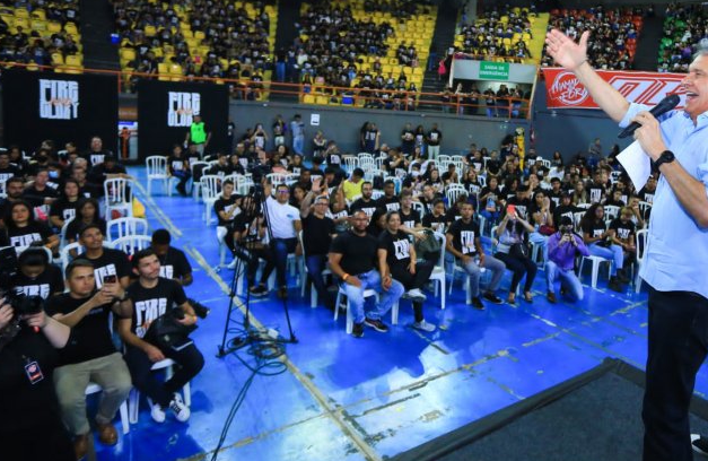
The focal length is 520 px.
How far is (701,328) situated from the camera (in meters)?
1.69

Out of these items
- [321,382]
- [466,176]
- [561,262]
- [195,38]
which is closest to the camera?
[321,382]

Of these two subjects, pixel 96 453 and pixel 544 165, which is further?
pixel 544 165

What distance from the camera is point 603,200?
9922 millimetres

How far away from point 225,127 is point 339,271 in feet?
32.1

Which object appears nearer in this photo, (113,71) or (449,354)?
(449,354)

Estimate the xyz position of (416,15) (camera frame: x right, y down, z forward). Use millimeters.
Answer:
(2897, -9945, 24181)

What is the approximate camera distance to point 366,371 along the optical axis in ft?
15.3

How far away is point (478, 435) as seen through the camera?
9.13 feet

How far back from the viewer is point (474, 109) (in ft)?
63.8

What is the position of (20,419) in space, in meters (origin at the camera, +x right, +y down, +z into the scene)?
(-1.58, 0.90, 2.52)

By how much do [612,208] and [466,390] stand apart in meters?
6.23

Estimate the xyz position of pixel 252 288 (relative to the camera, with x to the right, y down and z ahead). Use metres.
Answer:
(-1.25, 0.72, 6.47)

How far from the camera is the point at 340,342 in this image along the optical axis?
5250mm

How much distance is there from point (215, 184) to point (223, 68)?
8836 millimetres

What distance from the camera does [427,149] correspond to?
57.9ft

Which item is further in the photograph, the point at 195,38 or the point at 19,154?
the point at 195,38

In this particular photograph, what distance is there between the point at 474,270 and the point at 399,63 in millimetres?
16711

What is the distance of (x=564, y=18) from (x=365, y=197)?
21.2 meters

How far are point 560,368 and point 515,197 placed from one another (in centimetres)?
391

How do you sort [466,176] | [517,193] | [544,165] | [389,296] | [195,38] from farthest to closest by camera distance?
[195,38]
[544,165]
[466,176]
[517,193]
[389,296]

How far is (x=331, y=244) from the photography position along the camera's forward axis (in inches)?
231

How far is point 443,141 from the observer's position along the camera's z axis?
18.7m
